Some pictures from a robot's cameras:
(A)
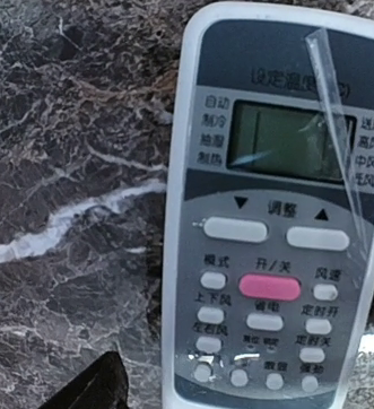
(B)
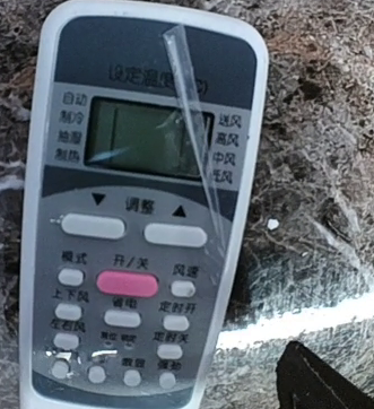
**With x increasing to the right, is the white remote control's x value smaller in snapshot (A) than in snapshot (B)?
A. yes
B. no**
B

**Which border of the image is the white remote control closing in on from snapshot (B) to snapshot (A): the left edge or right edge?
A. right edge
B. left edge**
A

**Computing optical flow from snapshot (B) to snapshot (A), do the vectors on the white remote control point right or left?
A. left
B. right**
B

